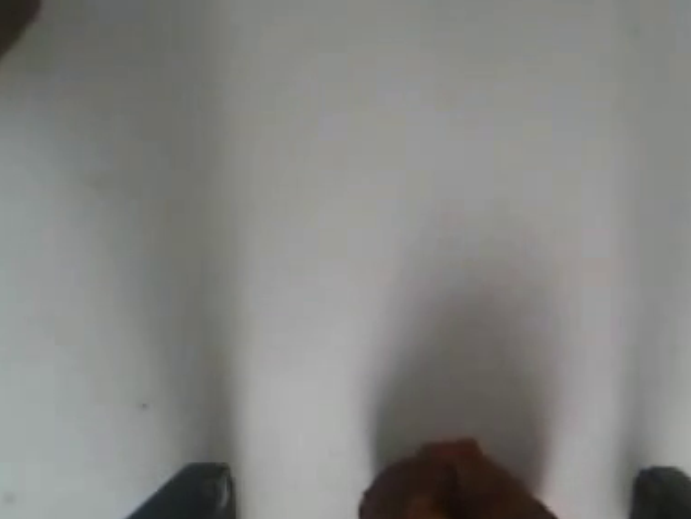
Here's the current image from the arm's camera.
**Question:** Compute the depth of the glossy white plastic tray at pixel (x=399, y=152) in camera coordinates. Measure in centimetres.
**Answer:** Roughly 13cm

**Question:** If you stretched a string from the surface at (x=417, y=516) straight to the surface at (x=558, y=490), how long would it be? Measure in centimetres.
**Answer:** Roughly 3cm

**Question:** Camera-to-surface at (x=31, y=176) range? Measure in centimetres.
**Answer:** Roughly 13cm

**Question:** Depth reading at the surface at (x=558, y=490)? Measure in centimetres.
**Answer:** Roughly 13cm

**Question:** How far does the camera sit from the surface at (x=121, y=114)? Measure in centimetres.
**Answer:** Roughly 13cm

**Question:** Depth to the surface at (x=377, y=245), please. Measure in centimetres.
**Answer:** Roughly 13cm

